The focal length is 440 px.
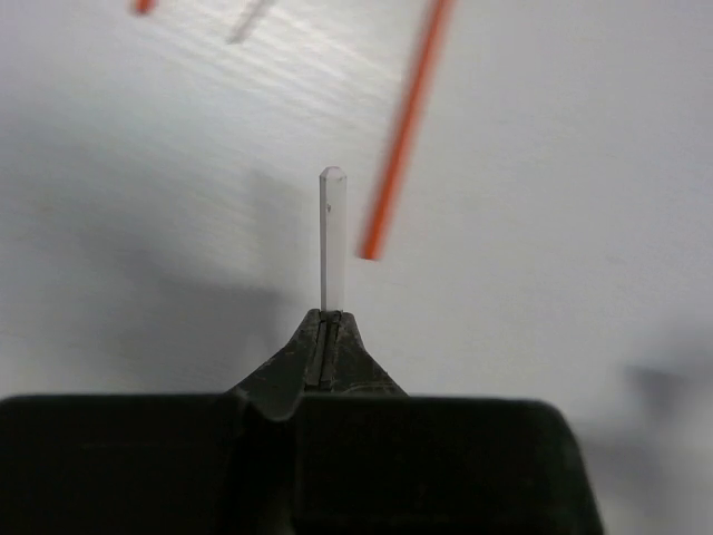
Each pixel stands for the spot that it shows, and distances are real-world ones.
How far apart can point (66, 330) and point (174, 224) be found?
0.196ft

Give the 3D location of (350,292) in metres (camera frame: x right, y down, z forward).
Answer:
(0.001, 0.010, 0.208)

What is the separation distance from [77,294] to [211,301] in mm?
50

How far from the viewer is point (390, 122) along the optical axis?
188mm

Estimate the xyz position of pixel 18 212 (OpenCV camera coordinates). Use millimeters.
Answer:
(-117, -21, 153)

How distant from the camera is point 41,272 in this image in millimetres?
162

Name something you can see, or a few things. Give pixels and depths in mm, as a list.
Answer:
- thin white chopstick (332, 229): 195 mm

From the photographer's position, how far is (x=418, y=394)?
24.2 centimetres

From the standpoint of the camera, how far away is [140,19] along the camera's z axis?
0.484 feet

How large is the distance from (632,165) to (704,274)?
118mm

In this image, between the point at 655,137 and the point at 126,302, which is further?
the point at 655,137

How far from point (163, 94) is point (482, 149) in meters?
0.141

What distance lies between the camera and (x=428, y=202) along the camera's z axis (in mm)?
207

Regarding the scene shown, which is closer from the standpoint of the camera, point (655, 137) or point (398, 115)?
point (398, 115)

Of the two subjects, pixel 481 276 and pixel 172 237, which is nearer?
pixel 172 237

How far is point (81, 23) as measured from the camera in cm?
14.3

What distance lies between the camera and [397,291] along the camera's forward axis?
21.7 centimetres

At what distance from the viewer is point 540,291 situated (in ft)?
0.817
